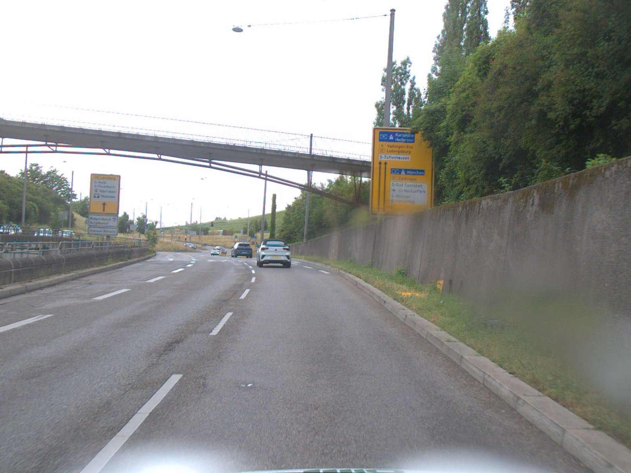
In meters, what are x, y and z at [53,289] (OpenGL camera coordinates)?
(-7.36, -1.43, -17.94)

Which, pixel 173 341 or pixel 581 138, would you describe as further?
pixel 581 138

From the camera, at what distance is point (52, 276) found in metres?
20.2

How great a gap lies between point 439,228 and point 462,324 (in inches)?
304

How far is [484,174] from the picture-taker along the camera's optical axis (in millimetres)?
18849

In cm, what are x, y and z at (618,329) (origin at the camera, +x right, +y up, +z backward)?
(343, -100, -718)

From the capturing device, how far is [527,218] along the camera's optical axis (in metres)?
10.6

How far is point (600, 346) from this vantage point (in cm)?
736

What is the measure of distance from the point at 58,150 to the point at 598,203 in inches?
1633

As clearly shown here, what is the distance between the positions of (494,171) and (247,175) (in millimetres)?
26891

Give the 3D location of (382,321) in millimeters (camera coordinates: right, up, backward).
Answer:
(1287, -1561, -12260)

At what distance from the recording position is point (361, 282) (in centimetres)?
2157

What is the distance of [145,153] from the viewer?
137 ft

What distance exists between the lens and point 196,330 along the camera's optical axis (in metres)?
10.5

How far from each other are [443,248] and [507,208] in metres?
4.79

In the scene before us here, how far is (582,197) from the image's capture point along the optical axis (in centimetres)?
859

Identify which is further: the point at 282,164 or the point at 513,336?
the point at 282,164

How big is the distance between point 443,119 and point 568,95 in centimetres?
1512

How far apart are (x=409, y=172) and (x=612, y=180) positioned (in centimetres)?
1982

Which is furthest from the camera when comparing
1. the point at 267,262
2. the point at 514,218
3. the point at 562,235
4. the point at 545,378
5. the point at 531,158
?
the point at 267,262

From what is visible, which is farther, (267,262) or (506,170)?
(267,262)

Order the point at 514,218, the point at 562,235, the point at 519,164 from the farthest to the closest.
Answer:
the point at 519,164 > the point at 514,218 > the point at 562,235

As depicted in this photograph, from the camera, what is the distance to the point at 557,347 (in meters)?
7.58
